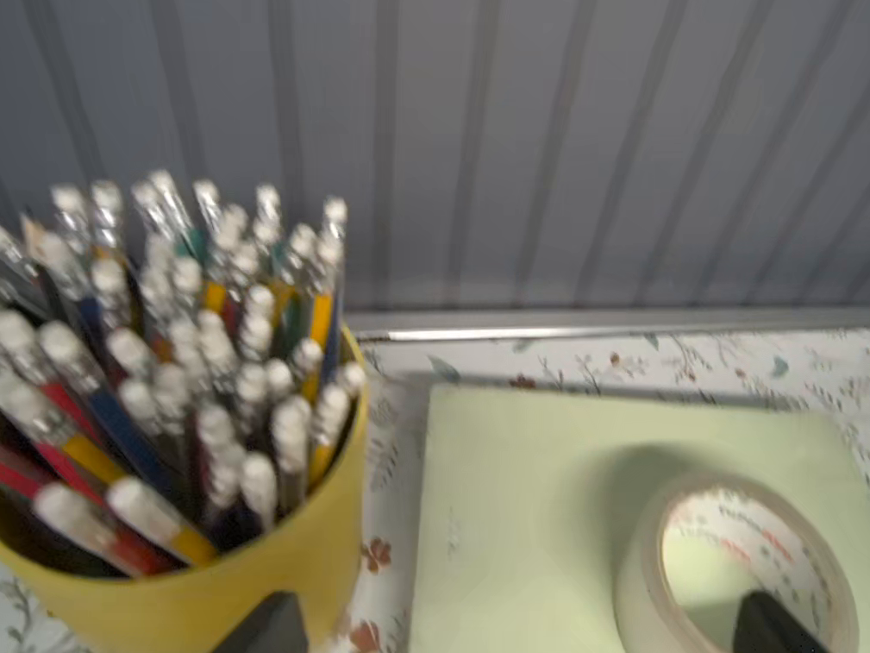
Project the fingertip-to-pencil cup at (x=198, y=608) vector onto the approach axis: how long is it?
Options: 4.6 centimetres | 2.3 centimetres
4.6 centimetres
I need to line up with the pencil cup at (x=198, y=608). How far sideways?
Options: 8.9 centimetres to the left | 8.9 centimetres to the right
8.9 centimetres to the left
